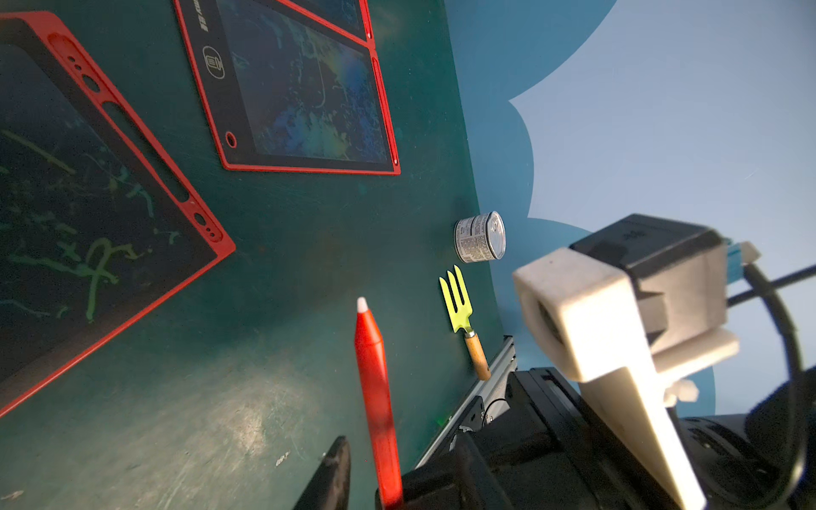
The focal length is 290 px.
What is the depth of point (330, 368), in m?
0.27
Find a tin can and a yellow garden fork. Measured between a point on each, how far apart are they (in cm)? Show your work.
Tin can: pixel (480, 239), depth ≈ 44.8 cm
Yellow garden fork: pixel (460, 315), depth ≈ 46.6 cm
Offset across the image ≈ 11.7 cm
Depth offset = 46.6 - 44.8 = 1.8 cm
Distance = √(offset across the image² + depth offset²) = √(11.7² + 1.8²) = 11.8 cm
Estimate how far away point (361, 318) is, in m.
0.09
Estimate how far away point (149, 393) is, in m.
0.17
